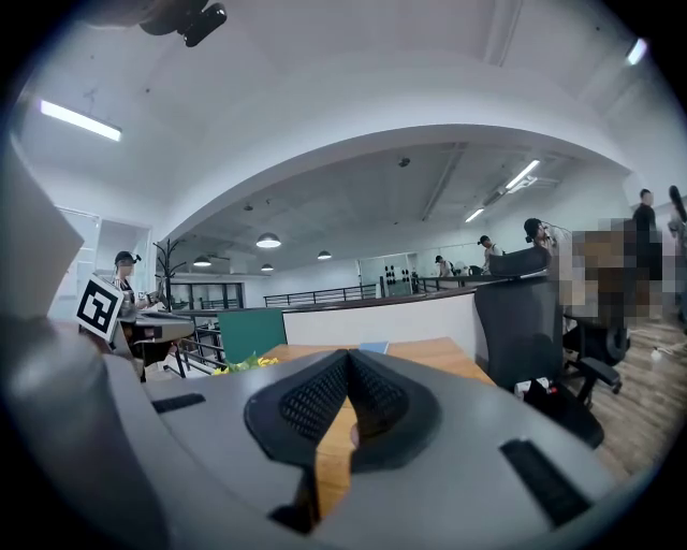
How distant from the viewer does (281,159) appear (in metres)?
1.13

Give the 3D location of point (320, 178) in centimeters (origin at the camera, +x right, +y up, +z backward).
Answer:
(-54.9, 184.6, -295.8)

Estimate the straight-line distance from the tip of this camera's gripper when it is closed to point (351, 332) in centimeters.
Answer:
80.6

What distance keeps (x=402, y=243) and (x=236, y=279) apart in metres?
5.22

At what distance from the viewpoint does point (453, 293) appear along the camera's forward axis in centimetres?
75.5

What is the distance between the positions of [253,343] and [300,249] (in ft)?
14.42

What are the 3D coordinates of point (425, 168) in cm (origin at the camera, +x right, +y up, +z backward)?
(164.2, 218.2, -289.8)

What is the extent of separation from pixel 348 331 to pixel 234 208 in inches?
156.17

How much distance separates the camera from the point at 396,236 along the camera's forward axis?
4645 millimetres

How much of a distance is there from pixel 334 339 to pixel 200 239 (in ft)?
17.69

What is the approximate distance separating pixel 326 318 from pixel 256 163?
1.48 m

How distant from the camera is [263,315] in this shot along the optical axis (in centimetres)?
99.1

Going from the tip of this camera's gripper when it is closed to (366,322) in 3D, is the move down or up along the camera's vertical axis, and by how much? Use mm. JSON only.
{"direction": "down", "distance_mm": 224}

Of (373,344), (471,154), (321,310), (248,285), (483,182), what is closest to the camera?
(373,344)

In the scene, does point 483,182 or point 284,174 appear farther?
point 483,182

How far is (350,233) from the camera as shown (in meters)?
4.90

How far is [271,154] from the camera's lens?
117.3 centimetres

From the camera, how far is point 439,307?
0.76 m

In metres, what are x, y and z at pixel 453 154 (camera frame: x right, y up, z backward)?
(2.057, 2.284, -2.415)

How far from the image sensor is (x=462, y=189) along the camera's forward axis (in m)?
3.50

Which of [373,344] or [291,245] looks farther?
[291,245]

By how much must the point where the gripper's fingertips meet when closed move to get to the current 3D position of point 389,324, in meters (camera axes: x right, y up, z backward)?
(0.225, -0.231, -0.712)

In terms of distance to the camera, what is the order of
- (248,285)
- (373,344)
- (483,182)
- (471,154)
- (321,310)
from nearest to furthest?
1. (373,344)
2. (321,310)
3. (471,154)
4. (483,182)
5. (248,285)

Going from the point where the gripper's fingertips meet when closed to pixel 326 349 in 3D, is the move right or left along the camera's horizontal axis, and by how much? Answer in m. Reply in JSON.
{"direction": "left", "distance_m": 0.107}

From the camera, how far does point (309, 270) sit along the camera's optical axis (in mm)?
4950

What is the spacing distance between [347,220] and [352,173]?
5.763 ft
